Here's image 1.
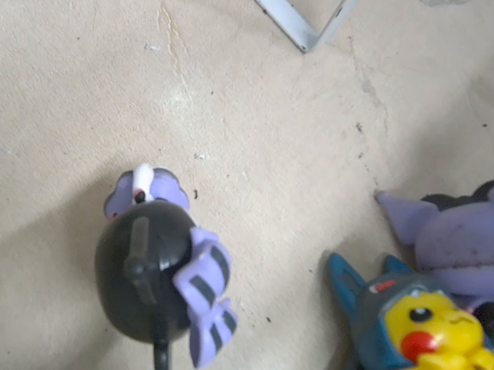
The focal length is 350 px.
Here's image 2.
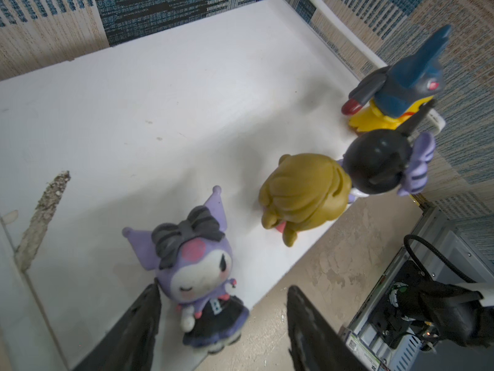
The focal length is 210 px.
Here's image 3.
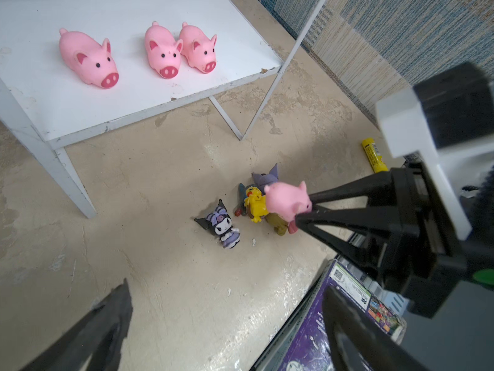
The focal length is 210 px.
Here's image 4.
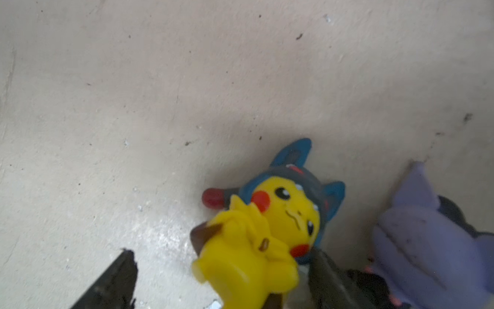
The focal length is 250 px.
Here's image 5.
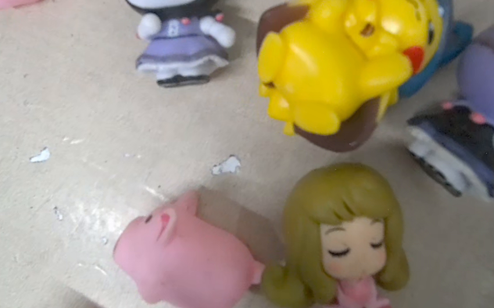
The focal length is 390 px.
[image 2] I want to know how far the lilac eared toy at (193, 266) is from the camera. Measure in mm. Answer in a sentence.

The depth is 78 mm.

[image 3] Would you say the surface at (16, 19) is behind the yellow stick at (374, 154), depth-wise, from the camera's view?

No.

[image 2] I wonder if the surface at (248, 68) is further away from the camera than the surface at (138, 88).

Yes.

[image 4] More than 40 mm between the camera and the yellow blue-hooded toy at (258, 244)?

Yes.

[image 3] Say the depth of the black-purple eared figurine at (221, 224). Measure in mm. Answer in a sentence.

The depth is 303 mm.

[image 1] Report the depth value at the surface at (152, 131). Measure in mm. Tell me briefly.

Looks like 146 mm.

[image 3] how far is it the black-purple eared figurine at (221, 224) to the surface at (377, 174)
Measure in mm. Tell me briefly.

Roughly 197 mm.

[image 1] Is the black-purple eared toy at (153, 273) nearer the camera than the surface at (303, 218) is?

Yes.

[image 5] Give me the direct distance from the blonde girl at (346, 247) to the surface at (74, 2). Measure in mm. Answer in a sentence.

I get 138 mm.

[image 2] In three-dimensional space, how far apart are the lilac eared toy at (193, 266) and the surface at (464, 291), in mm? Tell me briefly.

About 560 mm, straight-line.

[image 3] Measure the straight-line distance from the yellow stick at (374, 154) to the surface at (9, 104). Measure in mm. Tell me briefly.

About 614 mm apart.

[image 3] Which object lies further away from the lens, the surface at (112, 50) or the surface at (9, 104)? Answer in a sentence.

The surface at (112, 50) is further.

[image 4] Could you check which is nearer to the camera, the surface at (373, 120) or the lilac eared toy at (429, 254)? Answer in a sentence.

The lilac eared toy at (429, 254) is the nearer one.

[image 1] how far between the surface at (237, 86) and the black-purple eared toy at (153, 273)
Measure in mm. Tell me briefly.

Around 107 mm.

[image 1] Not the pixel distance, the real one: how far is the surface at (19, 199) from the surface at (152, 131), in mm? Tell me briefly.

Roughly 59 mm.

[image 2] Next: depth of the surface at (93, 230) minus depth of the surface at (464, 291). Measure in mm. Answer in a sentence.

I'd say -323 mm.

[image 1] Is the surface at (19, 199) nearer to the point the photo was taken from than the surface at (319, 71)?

Yes.

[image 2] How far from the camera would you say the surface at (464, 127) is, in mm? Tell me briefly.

Close to 548 mm.

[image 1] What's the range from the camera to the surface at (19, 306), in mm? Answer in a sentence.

The depth is 107 mm.

